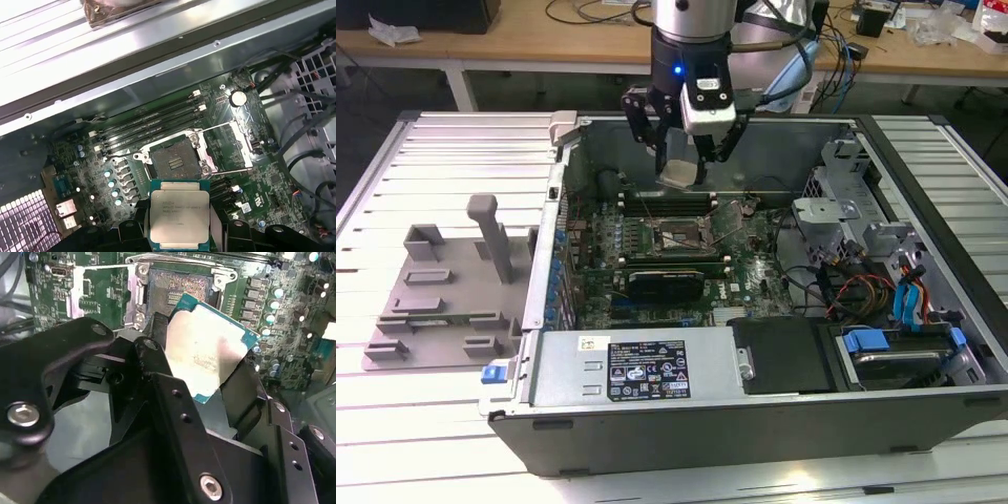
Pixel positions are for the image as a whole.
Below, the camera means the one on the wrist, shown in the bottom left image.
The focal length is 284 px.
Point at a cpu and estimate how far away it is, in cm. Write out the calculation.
Pixel: (206, 348)
Endpoints: (170, 318), (232, 372)
Size in the image = √((232 − 170)² + (372 − 318)²) = 82 px
Real size ≈ 4.4 cm
Depth = focal length × real size / size in the image = 284 × 4.4 / 82 = 15.2 cm
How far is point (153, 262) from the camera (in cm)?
25.5
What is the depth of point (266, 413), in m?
0.114
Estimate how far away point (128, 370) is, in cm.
10.6
